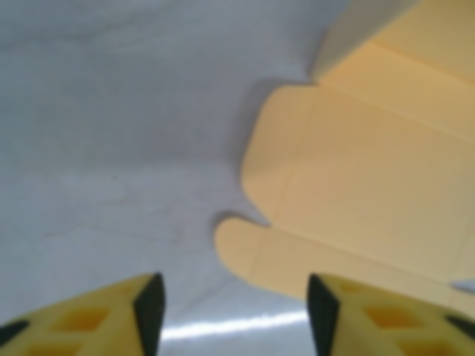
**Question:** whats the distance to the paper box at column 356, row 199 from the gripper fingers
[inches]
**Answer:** 5.5 in

